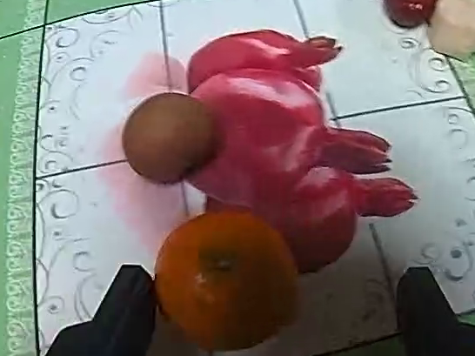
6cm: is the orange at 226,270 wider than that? no
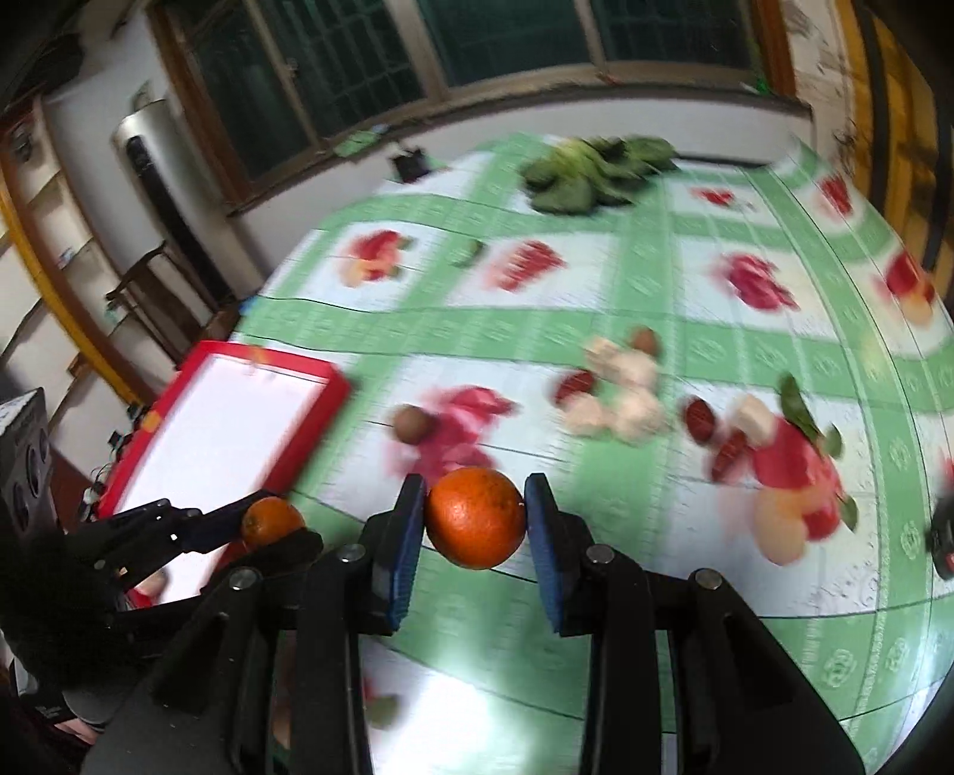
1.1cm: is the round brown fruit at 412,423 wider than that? yes
